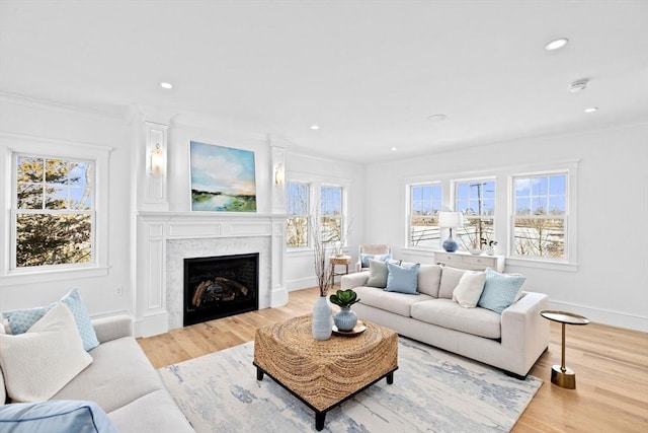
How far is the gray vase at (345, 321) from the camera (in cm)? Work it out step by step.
Endpoints: (345, 307), (345, 331)
True size ≈ 20.9 cm
Size in pixels = 331 − 307 = 24 px
Focal length ≈ 310 px
Depth = focal length × true size ÷ size in pixels = 310 × 20.9 ÷ 24 = 270.0 cm
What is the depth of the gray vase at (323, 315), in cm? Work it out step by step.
Endpoints: (322, 296), (322, 340)
True size ≈ 35.4 cm
Size in pixels = 340 − 296 = 44 px
Depth = focal length × true size ÷ size in pixels = 310 × 35.4 ÷ 44 = 249.4 cm
